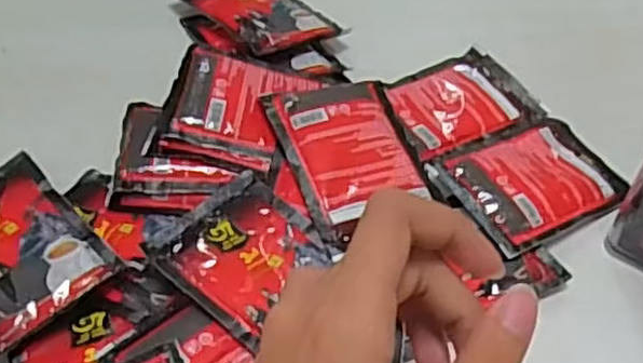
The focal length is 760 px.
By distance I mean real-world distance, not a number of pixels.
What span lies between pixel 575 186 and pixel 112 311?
23.7cm

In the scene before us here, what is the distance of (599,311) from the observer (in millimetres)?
352

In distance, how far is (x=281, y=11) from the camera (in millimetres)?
463

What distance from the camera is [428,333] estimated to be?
0.893 feet

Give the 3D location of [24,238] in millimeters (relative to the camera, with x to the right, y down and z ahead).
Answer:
(-135, 26, 346)

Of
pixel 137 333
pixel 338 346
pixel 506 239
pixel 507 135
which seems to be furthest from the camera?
pixel 507 135

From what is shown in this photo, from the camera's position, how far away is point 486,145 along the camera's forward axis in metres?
0.409

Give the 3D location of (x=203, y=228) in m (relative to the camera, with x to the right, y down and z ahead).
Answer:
(-0.053, 0.021, 0.345)

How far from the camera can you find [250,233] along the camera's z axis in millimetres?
345

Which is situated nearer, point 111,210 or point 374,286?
point 374,286

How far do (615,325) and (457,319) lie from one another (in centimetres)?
13.0

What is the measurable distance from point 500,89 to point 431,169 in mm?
87

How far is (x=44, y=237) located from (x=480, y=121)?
23.8cm

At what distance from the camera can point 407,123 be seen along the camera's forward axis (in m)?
0.422

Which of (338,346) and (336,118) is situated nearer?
(338,346)

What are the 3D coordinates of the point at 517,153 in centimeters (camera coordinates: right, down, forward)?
(10.3, -1.4, 40.2)

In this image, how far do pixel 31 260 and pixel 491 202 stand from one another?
0.714 ft

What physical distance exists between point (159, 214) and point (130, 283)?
0.043 m

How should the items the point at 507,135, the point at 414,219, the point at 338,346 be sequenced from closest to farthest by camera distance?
the point at 338,346, the point at 414,219, the point at 507,135

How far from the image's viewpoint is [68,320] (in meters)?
0.327

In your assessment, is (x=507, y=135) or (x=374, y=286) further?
(x=507, y=135)

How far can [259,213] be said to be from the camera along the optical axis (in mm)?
355

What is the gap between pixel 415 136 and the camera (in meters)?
0.416
